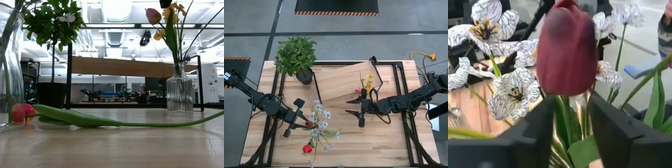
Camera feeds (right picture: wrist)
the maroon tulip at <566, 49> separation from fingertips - 3.5 cm
